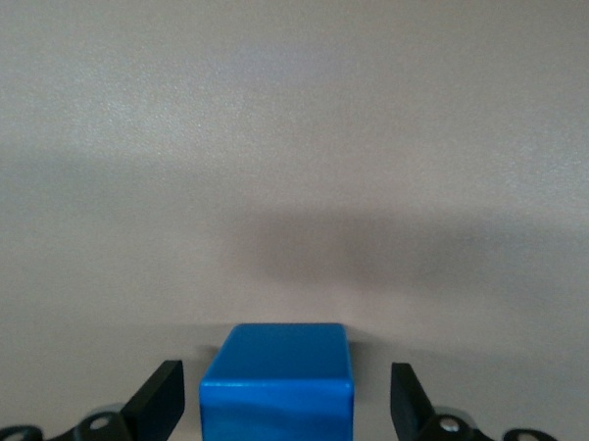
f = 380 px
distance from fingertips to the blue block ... 5.0cm.
